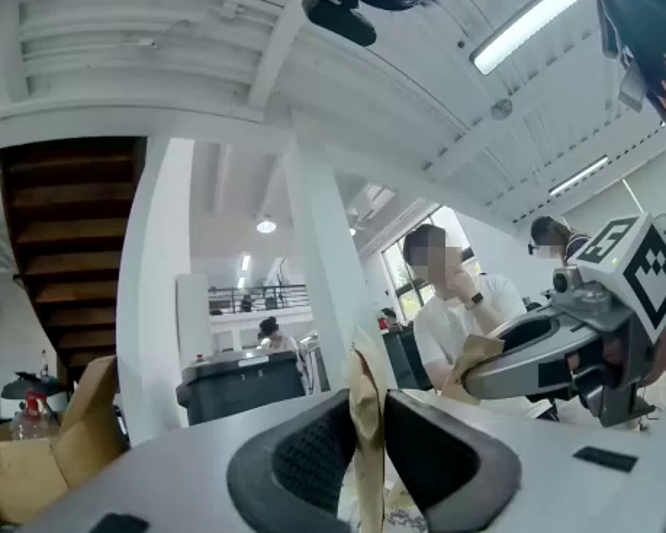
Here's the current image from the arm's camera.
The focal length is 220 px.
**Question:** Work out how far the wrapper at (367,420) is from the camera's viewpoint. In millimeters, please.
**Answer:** approximately 86 mm

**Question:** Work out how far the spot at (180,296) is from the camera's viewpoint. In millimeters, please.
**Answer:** approximately 1675 mm

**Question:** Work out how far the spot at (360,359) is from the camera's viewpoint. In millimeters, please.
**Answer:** approximately 96 mm

